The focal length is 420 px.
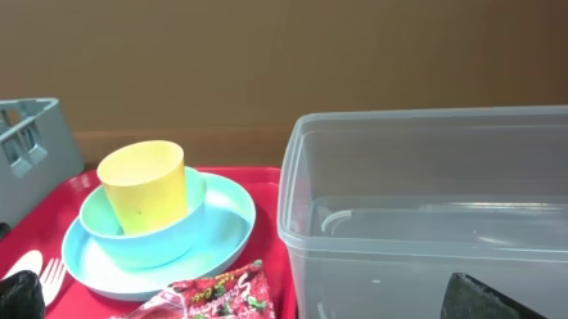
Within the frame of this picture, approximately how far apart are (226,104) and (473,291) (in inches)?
22.23

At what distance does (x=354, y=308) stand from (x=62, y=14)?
1.905 ft

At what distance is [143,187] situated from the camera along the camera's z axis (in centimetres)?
32.4

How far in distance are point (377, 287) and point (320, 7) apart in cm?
41.0

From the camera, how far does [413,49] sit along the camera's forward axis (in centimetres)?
56.9

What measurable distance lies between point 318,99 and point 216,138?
0.158m

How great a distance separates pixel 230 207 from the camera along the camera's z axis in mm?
432

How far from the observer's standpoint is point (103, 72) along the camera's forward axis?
0.621 metres

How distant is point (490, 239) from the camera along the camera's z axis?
0.371 meters

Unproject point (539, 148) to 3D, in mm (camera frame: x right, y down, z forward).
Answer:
(216, -10, 377)

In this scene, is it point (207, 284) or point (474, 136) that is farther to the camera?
point (474, 136)

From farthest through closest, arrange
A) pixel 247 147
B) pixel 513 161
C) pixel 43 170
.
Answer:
pixel 247 147 → pixel 43 170 → pixel 513 161

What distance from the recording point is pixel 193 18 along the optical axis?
57.2 centimetres

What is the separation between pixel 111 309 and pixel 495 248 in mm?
277

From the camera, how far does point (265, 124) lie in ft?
2.066

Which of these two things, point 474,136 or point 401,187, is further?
point 401,187

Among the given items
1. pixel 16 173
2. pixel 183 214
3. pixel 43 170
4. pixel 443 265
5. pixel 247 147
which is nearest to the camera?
pixel 443 265

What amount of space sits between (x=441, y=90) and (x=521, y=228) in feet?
0.858

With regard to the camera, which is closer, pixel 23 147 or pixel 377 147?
pixel 377 147

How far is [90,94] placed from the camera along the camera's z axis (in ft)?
2.104

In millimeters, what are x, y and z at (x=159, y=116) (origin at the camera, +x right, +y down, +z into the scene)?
(-198, -69, 647)

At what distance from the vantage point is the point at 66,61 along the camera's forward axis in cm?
61.8

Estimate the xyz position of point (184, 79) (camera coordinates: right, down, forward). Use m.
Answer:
(-0.151, -0.121, 0.615)
